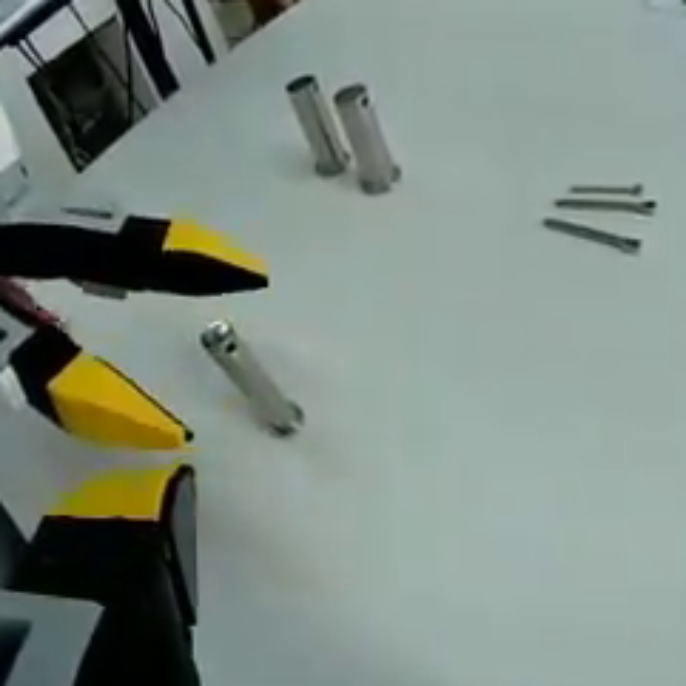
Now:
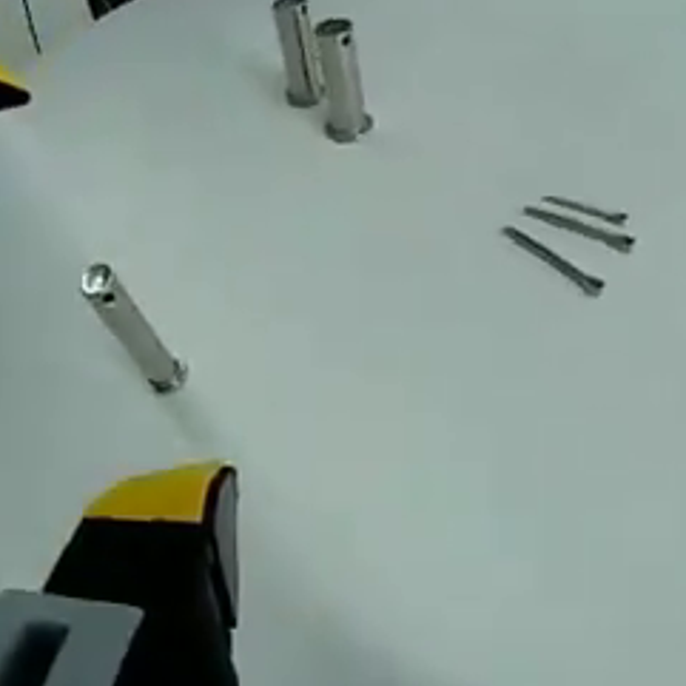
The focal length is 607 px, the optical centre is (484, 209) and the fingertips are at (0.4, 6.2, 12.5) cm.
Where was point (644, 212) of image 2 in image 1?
[657, 182]
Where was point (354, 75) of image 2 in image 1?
[377, 133]
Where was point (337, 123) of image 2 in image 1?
[371, 178]
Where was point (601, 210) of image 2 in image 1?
[619, 187]
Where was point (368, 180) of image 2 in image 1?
[413, 217]
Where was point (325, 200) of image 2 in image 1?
[382, 242]
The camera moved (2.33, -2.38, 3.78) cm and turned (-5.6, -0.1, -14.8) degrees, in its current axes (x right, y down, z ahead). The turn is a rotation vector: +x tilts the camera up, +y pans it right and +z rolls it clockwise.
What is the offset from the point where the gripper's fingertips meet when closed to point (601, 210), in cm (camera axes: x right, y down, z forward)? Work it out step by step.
Match in image 1: (619, 187)
Lens distortion: small
Corrected for the turn = (619, 187) rotated by (5.6, 0.1, 14.8) degrees = (630, 164)
Parallax in y = 164 - 210 = -46 px
Pixels from centre = 164 - 209 = -45 px
Depth = (focal length * move down - pixels from centre * move ahead) / parallax = (607 * (-2.38) - (-45) * 3.78) / (-46) = (-1444.66 - (-170.1)) / (-46) = -1274.56 / (-46) = 27.7 cm
Right of the camera = (x - centre x) * depth / focal length = (601 - 484) * 27.7 / 607 = 5.3 cm
Down from the camera = (y - centre y) * depth / focal length = (210 - 209) * 27.7 / 607 = 0.0 cm
Offset = (right, down, depth) - fingertips = (5.3, 0.0, 27.7) - (0.4, 6.2, 12.5) = (4.9, -6.2, 15.2) cm
If I closed now, would that point be between the fingertips? no
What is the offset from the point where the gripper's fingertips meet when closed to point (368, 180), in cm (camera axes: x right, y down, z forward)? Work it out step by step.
Match in image 1: (413, 217)
Lens distortion: small
Corrected for the turn = (413, 217) rotated by (5.6, 0.1, 14.8) degrees = (422, 140)
Parallax in x = 422 - 368 = 54 px
Pixels from centre = 422 - 484 = -62 px
Depth = (focal length * move right - pixels from centre * move ahead) / parallax = (607 * 2.33 - (-62) * 3.78) / 54 = (1414.31 - (-234.36)) / 54 = 1648.67 / 54 = 30.5 cm
Right of the camera = (x - centre x) * depth / focal length = (368 - 484) * 30.5 / 607 = -5.8 cm
Down from the camera = (y - centre y) * depth / focal length = (180 - 209) * 30.5 / 607 = -1.5 cm
Offset = (right, down, depth) - fingertips = (-5.8, -1.5, 30.5) - (0.4, 6.2, 12.5) = (-6.2, -7.7, 18.0) cm
If I closed now, would that point be between the fingertips? no
